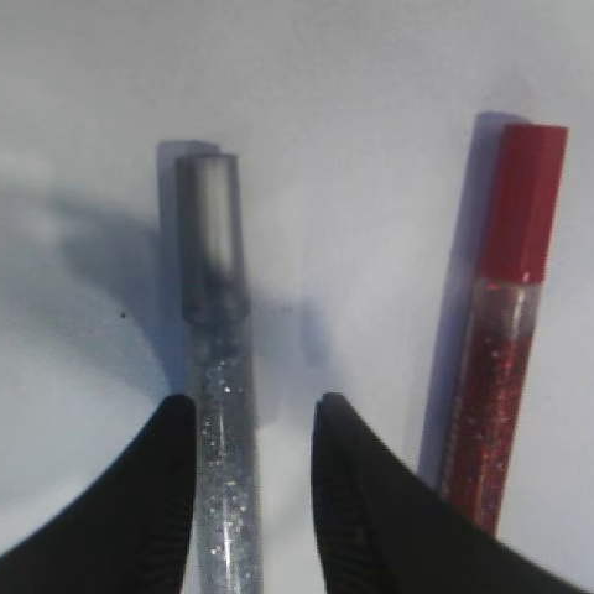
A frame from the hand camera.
Prompt: Figure out whether the red glue @ (498,348) lies left or right of the hand.
Response: right

Prompt: Please estimate the fingertips' distance from the silver glitter glue @ (220,373). Roughly is fine.
Response: around 15 millimetres

Prompt: Along the tool's pointing axis, how far past the tip is the red glue @ (498,348)? Roughly is fine.
Response: around 18 millimetres

Prompt: Wrist camera view: which way, up or down, to aim the gripper at the red glue @ (498,348)?
Response: up

